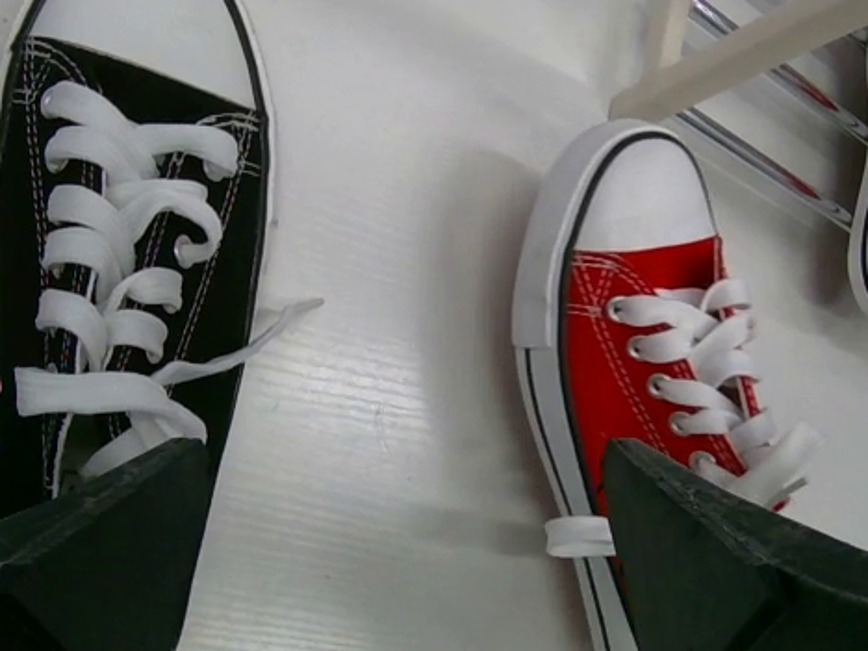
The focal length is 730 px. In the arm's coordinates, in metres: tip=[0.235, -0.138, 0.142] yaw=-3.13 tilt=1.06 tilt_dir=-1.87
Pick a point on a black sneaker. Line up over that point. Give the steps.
Black sneaker: at (130, 234)
Where the gripper would land: (240, 447)
Offset right in the picture ~ -0.047 m
Offset up in the picture ~ 0.058 m
Picture right, in the arm's axes = (cos(yaw), sin(yaw)) = (cos(-3.13), sin(-3.13)) = (-1.000, -0.012)
Picture up, in the arm's axes = (-sin(yaw), cos(yaw)) = (0.012, -1.000)
Move = offset right * picture right + offset up * picture up = -0.047 * (-1.000, -0.012) + 0.058 * (0.012, -1.000) = (0.048, -0.057) m
Target = tip + move = (0.235, -0.138) + (0.048, -0.057) = (0.283, -0.195) m
Length of the move = sqrt(0.048**2 + (-0.057)**2) = 0.075 m
Lined up before moving (within 0.02 m)? 0.075 >= 0.02, so no
